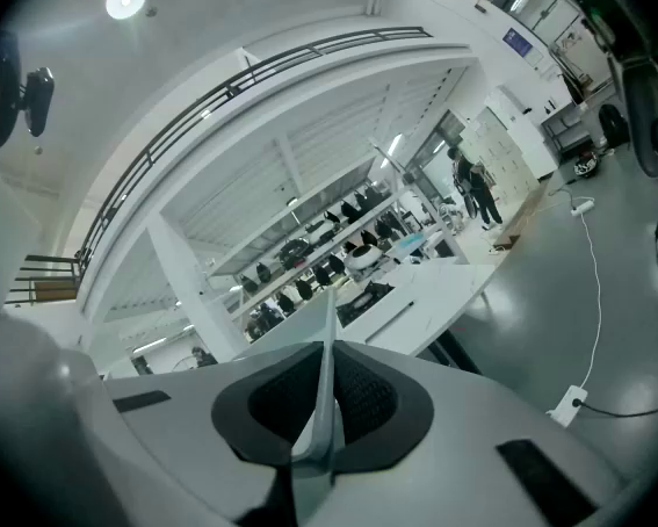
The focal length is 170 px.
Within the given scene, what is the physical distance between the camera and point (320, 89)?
50.08 inches

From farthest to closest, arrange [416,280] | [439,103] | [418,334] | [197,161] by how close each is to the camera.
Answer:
[439,103] > [197,161] > [416,280] > [418,334]

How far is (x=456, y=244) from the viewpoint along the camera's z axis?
135.2 centimetres

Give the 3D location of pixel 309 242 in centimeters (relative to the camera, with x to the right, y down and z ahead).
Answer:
(-17.3, -18.7, 151.9)

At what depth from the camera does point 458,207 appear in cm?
366.2

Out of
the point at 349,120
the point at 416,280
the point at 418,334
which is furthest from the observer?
the point at 349,120

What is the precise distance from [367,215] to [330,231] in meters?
0.328

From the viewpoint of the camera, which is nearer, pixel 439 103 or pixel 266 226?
pixel 266 226

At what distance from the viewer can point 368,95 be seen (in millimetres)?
1893

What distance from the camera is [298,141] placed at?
2.111 metres

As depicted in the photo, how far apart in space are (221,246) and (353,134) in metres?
3.161

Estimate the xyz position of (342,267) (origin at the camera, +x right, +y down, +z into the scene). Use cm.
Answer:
(15.2, 4.6, 191.5)

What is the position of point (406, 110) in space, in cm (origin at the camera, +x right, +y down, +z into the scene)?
(163.4, -320.7, 275.9)

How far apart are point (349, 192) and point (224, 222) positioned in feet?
6.777

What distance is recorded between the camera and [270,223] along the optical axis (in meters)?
1.353

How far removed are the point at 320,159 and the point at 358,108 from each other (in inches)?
41.68

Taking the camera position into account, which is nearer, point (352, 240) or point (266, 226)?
point (266, 226)

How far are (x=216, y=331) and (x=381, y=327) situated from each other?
1.327 metres

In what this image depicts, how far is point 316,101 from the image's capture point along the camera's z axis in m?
1.345

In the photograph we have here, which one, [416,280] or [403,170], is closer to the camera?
[416,280]

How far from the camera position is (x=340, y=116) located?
207.6cm

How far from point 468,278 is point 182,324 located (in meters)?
4.055

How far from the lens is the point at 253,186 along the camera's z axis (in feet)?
7.723
